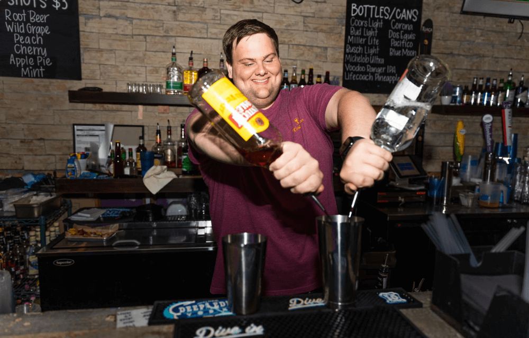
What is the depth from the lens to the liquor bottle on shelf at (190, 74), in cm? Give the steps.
Edge pixels: (191, 50), (185, 94)
Physical size across the line of sight: about 31.9 cm
Apparent size = sqrt((191 - 185)^2 + (94 - 50)^2) = 44 px
Focal length: about 360 px
Depth = focal length * physical size / apparent size = 360 * 31.9 / 44 = 261.0 cm
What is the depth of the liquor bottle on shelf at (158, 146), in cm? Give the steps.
Edge pixels: (157, 123), (163, 164)
Physical size across the line of sight: about 31.9 cm
Apparent size = sqrt((163 - 157)^2 + (164 - 123)^2) = 41 px
Depth = focal length * physical size / apparent size = 360 * 31.9 / 41 = 280.1 cm
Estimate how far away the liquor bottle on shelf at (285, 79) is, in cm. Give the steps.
Edge pixels: (286, 69), (283, 89)
Physical size across the line of sight: about 15.7 cm
Apparent size = sqrt((286 - 283)^2 + (89 - 69)^2) = 20 px
Depth = focal length * physical size / apparent size = 360 * 15.7 / 20 = 282.6 cm
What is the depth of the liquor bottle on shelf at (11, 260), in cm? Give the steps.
Edge pixels: (9, 236), (14, 283)
Physical size across the line of sight: about 29.7 cm
Apparent size = sqrt((14 - 9)^2 + (283 - 236)^2) = 47 px
Depth = focal length * physical size / apparent size = 360 * 29.7 / 47 = 227.5 cm
